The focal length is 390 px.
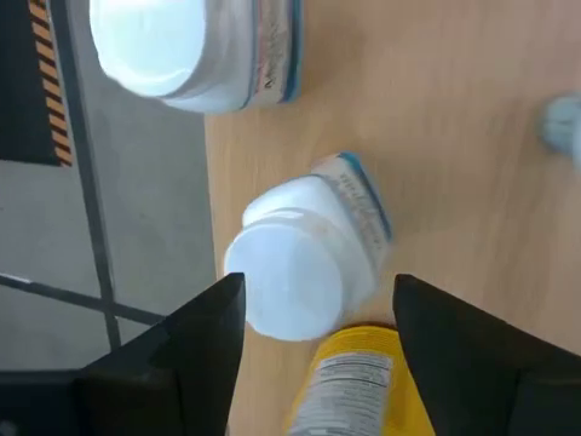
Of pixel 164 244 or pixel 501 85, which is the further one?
pixel 164 244

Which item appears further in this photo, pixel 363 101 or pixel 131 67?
pixel 363 101

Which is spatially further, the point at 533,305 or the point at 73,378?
the point at 533,305

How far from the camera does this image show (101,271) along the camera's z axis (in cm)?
162.9

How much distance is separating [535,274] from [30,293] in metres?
2.195

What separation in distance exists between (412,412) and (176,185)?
1.293 m

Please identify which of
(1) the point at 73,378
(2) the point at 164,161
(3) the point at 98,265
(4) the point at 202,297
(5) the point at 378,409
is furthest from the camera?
(3) the point at 98,265

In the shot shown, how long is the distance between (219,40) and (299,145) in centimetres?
8.5

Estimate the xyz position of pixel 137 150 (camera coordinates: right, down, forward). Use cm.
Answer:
(-53.5, -23.5, 136.1)

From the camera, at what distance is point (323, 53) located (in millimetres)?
171

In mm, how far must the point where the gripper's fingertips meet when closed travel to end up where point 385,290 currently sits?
100

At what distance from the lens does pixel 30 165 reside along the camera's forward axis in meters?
1.565

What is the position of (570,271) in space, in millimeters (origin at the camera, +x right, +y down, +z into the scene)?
(120, 23, 169)

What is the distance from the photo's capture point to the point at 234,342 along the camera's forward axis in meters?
0.089

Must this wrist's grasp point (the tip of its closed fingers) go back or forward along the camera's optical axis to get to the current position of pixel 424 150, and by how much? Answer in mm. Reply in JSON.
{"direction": "forward", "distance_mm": 62}

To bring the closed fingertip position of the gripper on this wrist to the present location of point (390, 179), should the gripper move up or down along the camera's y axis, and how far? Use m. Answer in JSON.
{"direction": "up", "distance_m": 0.038}

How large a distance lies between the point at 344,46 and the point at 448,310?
0.127 meters

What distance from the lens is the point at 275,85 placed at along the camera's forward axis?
0.149 meters

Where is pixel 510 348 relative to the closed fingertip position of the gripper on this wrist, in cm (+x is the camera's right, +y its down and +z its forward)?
(2.8, 0.2, -4.5)

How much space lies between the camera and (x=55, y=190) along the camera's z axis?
1.564 meters

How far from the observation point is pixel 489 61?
0.153 meters

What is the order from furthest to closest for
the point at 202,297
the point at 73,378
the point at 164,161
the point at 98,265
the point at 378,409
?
the point at 98,265 → the point at 164,161 → the point at 378,409 → the point at 202,297 → the point at 73,378

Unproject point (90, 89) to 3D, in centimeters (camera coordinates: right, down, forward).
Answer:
(-69.5, -44.7, 134.5)

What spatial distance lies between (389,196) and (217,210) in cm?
9.2

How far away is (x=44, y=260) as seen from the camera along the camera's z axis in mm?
1739

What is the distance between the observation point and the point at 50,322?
74.29 inches

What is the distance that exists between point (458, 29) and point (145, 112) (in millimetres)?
1300
